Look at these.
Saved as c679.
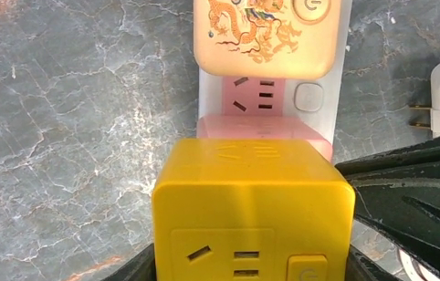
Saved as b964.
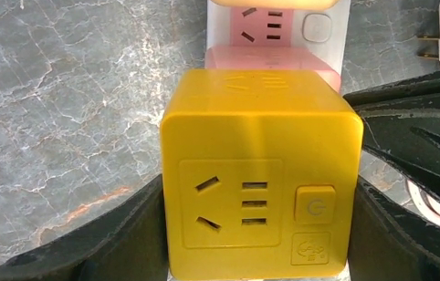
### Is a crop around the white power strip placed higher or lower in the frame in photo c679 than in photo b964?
Lower

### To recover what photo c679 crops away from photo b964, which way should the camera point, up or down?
Down

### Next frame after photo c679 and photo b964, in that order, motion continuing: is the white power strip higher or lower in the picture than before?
Higher

